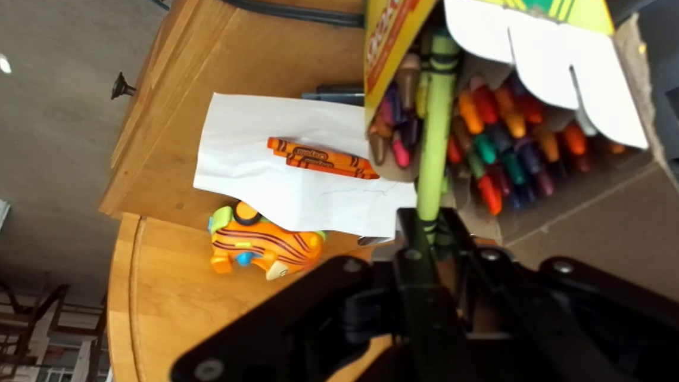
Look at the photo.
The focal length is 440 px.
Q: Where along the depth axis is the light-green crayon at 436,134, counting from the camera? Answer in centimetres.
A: 13.6
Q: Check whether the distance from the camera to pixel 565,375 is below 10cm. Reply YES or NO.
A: YES
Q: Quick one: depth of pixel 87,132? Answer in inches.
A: 70.5
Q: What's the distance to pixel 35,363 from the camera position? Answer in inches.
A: 164.4
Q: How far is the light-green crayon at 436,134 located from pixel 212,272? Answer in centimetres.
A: 45.3
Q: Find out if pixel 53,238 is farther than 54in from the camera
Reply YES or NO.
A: YES
